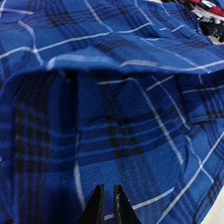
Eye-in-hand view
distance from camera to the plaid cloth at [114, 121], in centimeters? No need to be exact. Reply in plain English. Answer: Close to 14cm.
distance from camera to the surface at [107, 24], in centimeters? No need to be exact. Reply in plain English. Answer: Close to 23cm.
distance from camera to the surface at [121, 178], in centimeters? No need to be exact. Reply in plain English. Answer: Close to 12cm.
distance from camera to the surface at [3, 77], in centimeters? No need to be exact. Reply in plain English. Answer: Close to 12cm.
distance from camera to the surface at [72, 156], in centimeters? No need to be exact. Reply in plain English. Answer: Close to 12cm.
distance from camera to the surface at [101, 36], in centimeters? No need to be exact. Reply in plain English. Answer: Close to 21cm.
